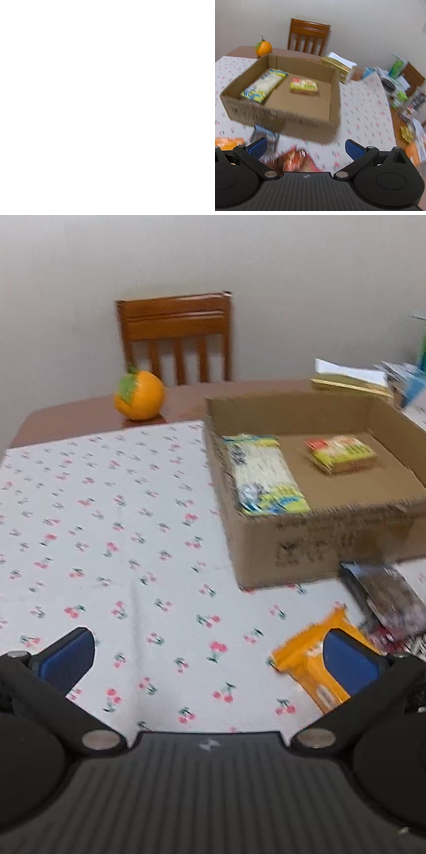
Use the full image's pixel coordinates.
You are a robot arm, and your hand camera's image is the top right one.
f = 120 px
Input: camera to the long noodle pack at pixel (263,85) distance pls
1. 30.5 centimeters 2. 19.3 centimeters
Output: 1
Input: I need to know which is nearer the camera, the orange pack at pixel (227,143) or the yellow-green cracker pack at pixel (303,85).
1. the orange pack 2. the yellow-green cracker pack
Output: 1
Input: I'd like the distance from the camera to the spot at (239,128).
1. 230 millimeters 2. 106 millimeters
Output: 1
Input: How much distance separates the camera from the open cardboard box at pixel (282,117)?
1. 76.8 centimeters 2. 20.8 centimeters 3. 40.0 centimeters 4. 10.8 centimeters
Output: 2
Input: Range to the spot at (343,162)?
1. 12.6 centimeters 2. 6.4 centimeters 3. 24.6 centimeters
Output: 3
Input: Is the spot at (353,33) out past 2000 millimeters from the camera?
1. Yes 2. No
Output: 2
